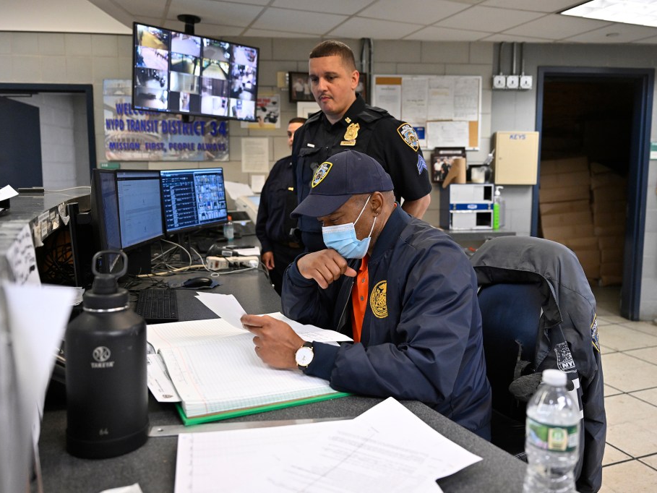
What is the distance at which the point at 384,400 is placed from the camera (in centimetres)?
108

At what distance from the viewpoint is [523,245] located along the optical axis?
1.53 metres

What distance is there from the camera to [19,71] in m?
4.82

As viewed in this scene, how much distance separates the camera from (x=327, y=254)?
1497mm

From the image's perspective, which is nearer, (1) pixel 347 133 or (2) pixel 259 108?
(1) pixel 347 133

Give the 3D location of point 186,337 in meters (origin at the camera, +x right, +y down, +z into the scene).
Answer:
(-0.35, 0.22, 1.39)

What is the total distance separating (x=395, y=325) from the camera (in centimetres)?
135

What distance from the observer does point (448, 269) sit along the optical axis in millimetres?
1246

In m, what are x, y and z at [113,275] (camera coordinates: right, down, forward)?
(-0.31, 0.04, 0.81)

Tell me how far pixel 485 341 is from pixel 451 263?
447mm

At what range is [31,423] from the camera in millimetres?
589

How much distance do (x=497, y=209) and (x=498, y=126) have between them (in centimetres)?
81

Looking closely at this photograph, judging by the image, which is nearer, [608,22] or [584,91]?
[608,22]

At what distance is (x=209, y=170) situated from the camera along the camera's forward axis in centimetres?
353

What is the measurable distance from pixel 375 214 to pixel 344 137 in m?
1.16

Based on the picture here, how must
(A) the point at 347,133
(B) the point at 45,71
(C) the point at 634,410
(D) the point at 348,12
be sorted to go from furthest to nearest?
1. (B) the point at 45,71
2. (D) the point at 348,12
3. (C) the point at 634,410
4. (A) the point at 347,133

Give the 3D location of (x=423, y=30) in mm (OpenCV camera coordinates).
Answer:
(774, -1751, 4627)

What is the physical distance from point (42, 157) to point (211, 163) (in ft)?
10.9

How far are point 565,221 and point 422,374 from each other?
625 centimetres

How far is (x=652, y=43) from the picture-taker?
5.24m

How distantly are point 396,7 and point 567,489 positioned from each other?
3775 mm

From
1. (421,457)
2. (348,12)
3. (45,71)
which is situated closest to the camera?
(421,457)

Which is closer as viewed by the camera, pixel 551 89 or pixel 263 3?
pixel 263 3
